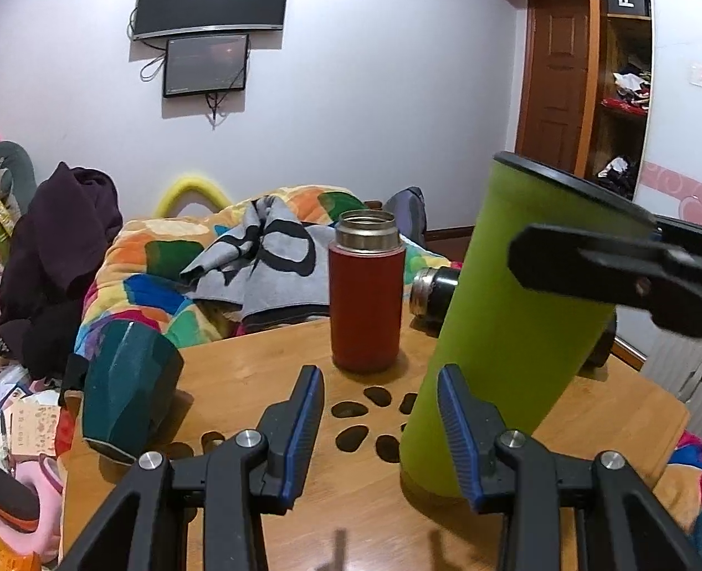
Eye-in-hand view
Is the wooden counter near (372,557) nearer to the camera than the green cup near (516,319), or the other way round? -> the green cup
Could you estimate how far pixel (427,121) is from the camera? -> approx. 77.3 inches
How far into the scene is pixel (610,252), counting from the camera? -> approx. 2.6 inches
How far back from the lens is pixel (216,193)? -> approx. 64.7 inches
I'd like to know how much farther pixel (194,144) is than pixel (118,324) from where the camera is. -> approx. 50.3 inches
